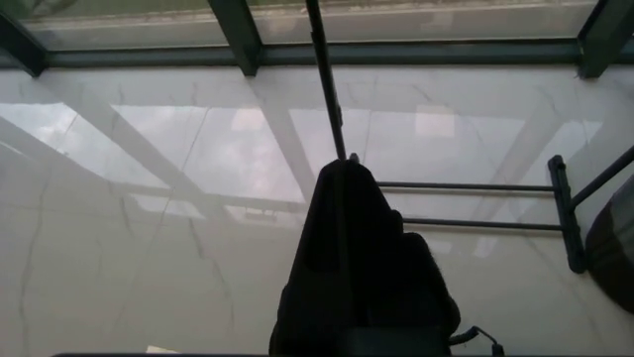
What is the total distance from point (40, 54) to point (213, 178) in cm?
145.9

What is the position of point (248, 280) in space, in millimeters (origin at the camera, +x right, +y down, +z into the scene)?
(-220, 339, 1097)

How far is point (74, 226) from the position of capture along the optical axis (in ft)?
4.277

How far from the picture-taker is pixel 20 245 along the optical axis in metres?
1.309

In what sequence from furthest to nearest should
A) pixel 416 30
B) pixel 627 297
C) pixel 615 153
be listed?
pixel 416 30 > pixel 615 153 > pixel 627 297

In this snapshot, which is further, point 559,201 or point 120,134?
point 120,134

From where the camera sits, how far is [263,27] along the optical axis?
4.918ft

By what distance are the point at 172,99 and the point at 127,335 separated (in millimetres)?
1014

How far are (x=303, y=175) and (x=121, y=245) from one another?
753 mm

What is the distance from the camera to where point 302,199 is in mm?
1201

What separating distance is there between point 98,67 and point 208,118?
32.72 inches

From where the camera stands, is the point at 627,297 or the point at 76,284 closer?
the point at 627,297

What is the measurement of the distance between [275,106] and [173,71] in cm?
61.2

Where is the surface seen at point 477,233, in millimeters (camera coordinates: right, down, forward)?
(548, 174, 1055)

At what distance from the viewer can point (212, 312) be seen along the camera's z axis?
1.060 meters

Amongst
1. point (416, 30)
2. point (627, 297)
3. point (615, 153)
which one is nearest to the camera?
point (627, 297)

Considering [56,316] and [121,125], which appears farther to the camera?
[121,125]

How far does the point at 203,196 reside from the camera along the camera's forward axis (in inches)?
50.02

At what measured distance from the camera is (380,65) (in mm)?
1418

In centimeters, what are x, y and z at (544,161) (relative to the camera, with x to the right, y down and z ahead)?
(81.9, -7.0, 111.8)

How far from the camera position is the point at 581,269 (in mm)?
946

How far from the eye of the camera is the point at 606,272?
872 millimetres

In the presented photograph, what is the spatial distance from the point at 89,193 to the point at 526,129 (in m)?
1.778
